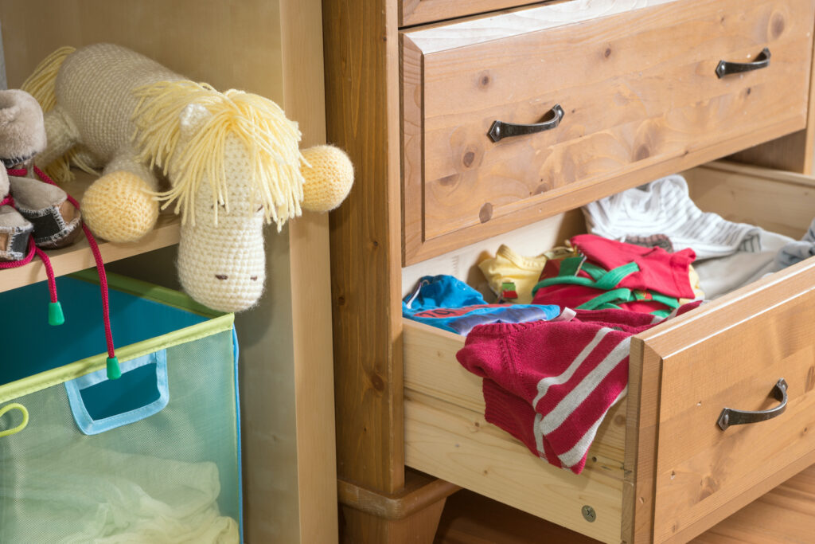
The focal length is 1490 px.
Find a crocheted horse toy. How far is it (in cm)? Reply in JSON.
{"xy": [195, 159], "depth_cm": 157.7}
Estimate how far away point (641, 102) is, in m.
2.02
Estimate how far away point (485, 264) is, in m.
2.10
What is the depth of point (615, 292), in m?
2.01
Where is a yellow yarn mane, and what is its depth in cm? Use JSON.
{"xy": [211, 147], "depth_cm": 157.4}
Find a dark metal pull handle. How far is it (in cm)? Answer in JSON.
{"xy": [525, 129], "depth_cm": 184.1}
